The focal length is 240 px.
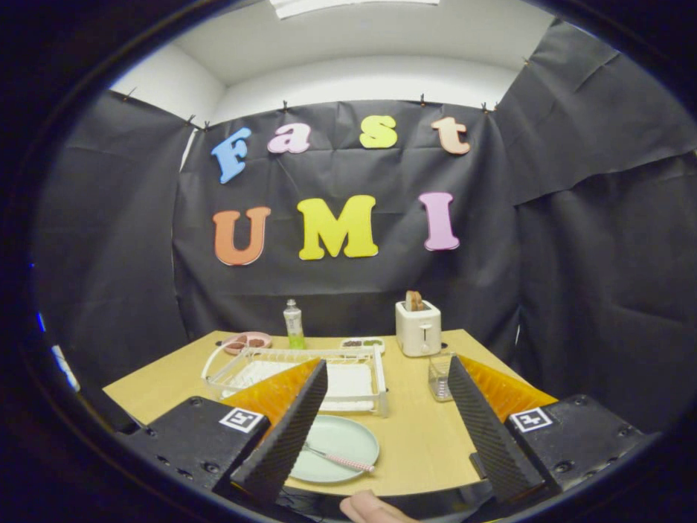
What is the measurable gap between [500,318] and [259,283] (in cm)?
114.9

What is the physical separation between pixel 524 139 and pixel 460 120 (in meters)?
0.416

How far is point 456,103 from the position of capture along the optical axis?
0.992 metres

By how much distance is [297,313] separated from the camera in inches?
31.79

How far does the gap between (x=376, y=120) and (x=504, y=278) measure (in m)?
1.117

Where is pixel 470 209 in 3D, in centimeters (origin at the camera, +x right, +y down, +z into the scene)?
(56.4, -29.0, 100.3)

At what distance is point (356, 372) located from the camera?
583 mm

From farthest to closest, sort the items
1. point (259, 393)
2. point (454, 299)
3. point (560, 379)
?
point (454, 299), point (560, 379), point (259, 393)

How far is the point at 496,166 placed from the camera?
3.165ft

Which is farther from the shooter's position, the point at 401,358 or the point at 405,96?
the point at 405,96

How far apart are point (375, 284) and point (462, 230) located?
0.486m

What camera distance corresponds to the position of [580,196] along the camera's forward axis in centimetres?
47.6

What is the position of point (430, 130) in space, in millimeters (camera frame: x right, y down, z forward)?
(384, -787, 1011)

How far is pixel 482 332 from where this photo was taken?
0.969 meters

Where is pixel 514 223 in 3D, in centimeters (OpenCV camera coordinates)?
(78.8, -22.2, 94.3)

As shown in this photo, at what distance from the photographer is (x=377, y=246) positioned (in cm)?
102.0

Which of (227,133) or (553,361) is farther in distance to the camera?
(227,133)

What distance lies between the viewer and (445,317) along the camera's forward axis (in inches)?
39.34

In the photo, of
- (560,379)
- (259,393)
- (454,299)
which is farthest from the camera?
(454,299)

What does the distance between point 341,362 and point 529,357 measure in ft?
2.886

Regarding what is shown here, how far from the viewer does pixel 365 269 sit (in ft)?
3.339

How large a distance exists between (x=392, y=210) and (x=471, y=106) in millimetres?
958

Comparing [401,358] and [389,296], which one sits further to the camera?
[389,296]
